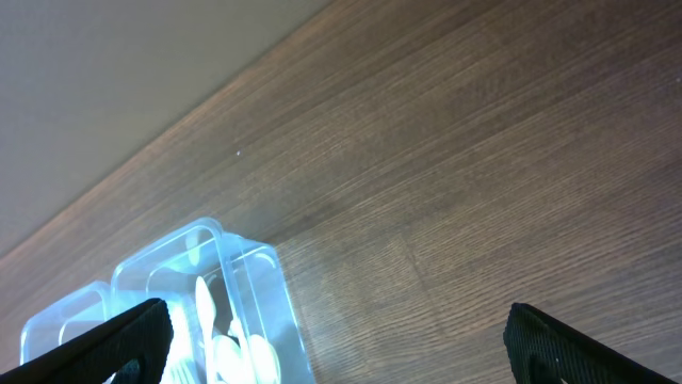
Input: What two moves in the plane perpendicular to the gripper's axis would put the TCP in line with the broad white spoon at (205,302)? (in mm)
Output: 148 millimeters to the left; 199 millimeters down
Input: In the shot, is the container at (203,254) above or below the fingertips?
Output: Above
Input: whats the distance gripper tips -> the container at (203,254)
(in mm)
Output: 302 millimeters
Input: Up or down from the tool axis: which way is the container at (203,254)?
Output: Down
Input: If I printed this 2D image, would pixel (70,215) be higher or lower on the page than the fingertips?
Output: Higher
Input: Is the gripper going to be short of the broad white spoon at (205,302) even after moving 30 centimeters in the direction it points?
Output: No
